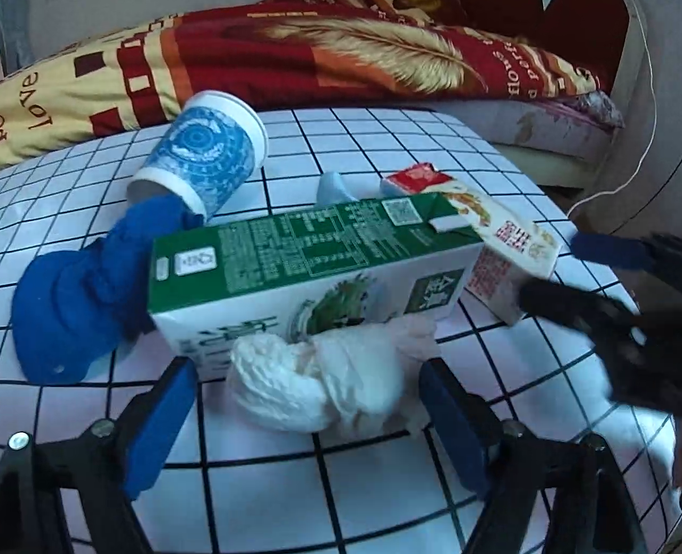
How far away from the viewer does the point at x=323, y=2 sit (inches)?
38.1 inches.
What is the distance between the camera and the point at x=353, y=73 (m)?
0.364 meters.
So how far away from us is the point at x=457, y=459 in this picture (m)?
0.077 meters.
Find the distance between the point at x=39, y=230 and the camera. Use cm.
17.6 centimeters.
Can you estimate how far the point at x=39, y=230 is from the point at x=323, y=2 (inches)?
52.8 inches.
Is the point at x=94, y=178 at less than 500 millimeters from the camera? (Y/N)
Y.
